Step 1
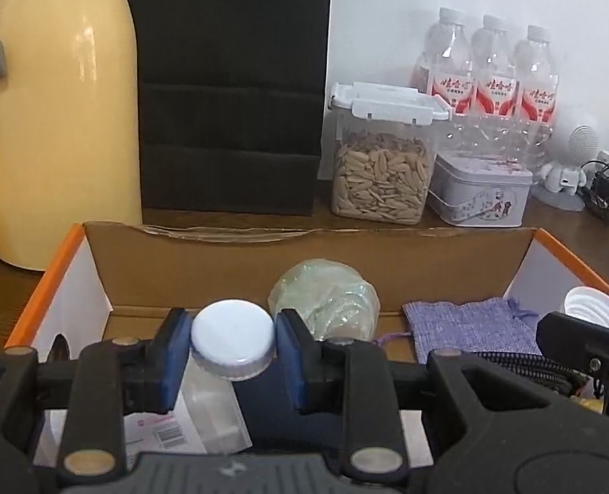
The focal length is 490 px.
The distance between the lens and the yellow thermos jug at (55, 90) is 29.2 cm.
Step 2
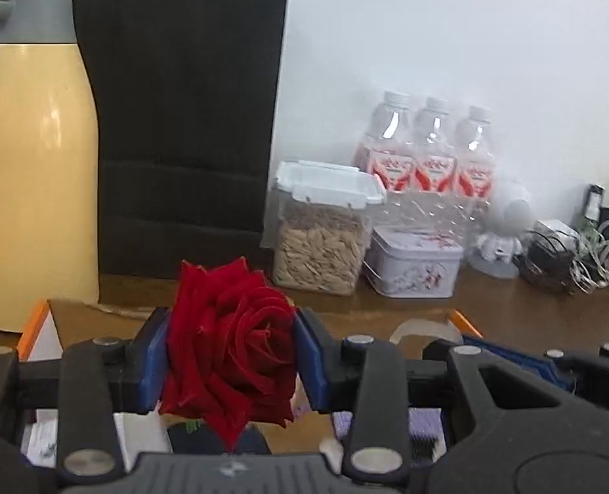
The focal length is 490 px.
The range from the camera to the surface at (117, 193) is 48.8 cm.
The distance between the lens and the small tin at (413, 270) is 55.7 cm.
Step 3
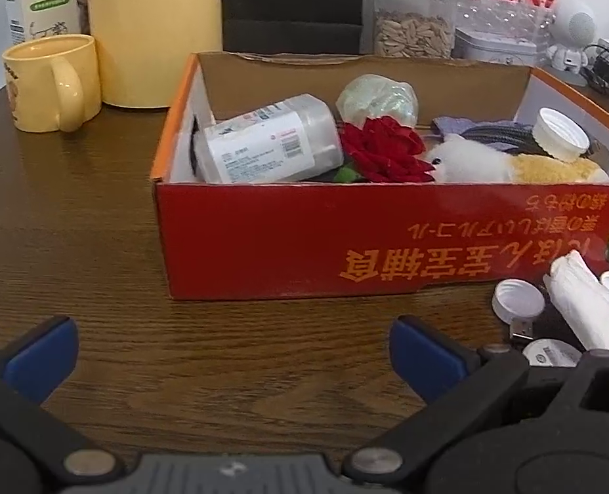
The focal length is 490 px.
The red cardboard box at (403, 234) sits 23.0 cm from the camera.
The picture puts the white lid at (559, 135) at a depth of 27.4 cm.
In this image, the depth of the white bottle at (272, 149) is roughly 27.4 cm.
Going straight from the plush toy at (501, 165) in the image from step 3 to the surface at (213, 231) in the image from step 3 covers 17.3 cm.
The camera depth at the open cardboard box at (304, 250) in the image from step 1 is 31.3 cm.
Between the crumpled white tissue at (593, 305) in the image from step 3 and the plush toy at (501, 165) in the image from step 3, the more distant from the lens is the plush toy.
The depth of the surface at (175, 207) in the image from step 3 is 20.7 cm.
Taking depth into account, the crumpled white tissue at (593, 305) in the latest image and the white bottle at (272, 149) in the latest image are 19.1 cm apart.
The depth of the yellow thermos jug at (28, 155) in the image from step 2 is 32.7 cm.
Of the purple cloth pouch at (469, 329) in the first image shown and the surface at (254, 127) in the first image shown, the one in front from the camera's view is the purple cloth pouch at (469, 329) in the first image shown.
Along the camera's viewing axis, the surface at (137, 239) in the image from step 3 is 28.7 cm out.
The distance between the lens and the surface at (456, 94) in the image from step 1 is 52.7 cm.
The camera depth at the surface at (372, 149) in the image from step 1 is 46.4 cm.
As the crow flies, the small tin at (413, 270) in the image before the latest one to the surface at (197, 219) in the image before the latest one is 25.0 cm.
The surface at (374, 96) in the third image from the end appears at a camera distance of 47.1 cm.
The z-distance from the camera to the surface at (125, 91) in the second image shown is 45.5 cm.
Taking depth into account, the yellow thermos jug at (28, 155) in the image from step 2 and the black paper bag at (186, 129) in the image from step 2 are 18.1 cm apart.
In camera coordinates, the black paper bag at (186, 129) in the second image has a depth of 47.5 cm.
